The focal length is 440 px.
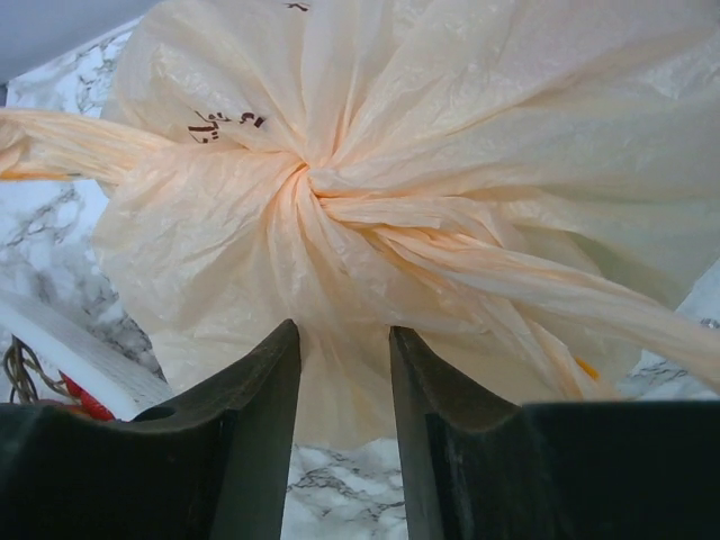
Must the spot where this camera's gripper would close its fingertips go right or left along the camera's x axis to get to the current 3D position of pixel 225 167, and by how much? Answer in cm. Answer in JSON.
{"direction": "left", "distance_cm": 3.7}

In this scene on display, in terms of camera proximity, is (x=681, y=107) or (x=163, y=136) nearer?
(x=681, y=107)

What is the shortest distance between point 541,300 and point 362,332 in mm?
53

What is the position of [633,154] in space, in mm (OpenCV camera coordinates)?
(72, -31, 115)

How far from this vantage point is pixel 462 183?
0.398 feet

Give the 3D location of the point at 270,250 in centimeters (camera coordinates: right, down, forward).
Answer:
(-2.8, -0.7, 13.2)

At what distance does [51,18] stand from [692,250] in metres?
0.598

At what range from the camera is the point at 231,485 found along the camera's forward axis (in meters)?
0.071

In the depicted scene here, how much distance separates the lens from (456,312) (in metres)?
0.126

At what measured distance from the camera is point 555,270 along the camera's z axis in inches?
4.34

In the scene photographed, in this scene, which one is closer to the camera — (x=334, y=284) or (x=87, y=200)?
(x=334, y=284)

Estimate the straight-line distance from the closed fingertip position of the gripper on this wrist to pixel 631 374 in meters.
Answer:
0.162

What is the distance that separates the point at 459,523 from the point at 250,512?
0.043 m

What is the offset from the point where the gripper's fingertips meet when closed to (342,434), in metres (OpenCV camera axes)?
(-0.001, 0.039, 0.010)

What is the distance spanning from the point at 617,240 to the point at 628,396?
133 mm

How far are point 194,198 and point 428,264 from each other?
76 millimetres

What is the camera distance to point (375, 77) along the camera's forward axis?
0.411 feet

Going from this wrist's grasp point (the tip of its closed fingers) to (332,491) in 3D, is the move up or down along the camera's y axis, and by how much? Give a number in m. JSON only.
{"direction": "down", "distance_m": 0.122}

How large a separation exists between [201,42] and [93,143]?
0.174 ft

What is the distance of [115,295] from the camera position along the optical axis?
0.403 meters

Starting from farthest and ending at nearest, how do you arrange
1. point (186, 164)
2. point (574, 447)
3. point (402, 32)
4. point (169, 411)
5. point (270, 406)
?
point (186, 164), point (402, 32), point (270, 406), point (169, 411), point (574, 447)

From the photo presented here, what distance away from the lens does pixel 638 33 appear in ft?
0.362

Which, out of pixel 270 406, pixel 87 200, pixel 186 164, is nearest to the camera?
pixel 270 406

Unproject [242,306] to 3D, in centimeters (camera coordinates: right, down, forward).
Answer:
(-3.9, 1.1, 14.3)

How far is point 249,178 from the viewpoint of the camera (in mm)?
134

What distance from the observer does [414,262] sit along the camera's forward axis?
0.398 feet

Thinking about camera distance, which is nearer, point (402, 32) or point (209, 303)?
point (402, 32)
